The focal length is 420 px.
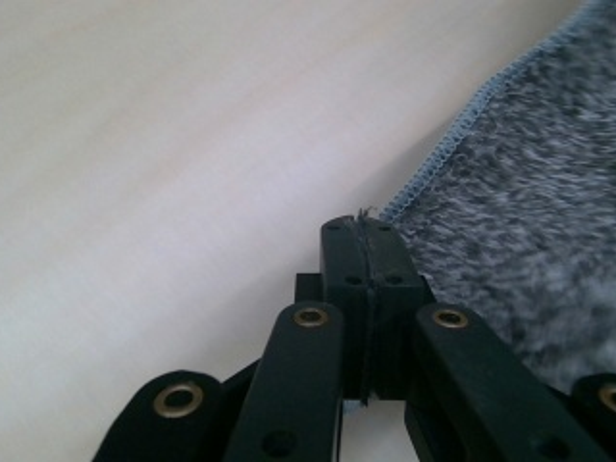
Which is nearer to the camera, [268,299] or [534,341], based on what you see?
[534,341]

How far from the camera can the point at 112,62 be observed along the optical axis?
19.5 centimetres

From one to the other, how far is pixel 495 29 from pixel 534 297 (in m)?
0.156

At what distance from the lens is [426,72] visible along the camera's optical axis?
19.8 centimetres

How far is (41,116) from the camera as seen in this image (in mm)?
181

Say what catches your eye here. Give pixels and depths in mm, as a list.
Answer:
- pale stitched hem (470, 116): 158 mm

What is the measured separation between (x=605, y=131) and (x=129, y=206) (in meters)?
0.189

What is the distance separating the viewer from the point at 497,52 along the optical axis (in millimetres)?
205

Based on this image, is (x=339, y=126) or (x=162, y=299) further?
(x=339, y=126)

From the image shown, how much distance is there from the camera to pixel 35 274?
150mm

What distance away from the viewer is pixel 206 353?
14.0 cm

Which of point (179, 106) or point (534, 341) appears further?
point (179, 106)

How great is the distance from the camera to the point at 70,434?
0.128m

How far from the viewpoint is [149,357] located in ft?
0.455

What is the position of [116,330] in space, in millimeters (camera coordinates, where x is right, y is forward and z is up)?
(-65, 142, -34)

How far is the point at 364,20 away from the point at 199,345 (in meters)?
0.176

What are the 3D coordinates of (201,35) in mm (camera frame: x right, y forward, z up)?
(-52, 205, 96)

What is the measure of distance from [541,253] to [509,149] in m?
0.046
